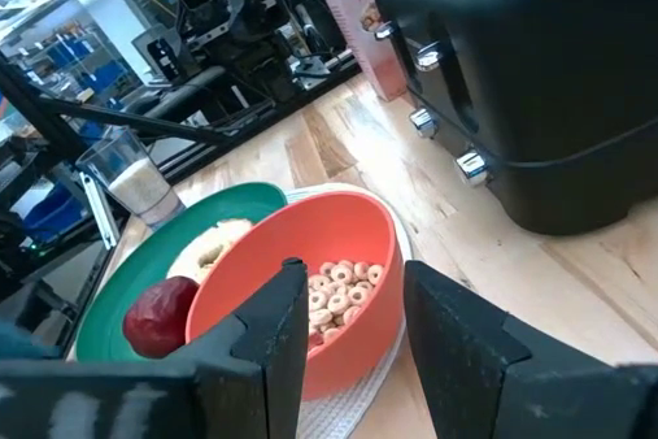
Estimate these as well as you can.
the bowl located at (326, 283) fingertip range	19.1 centimetres
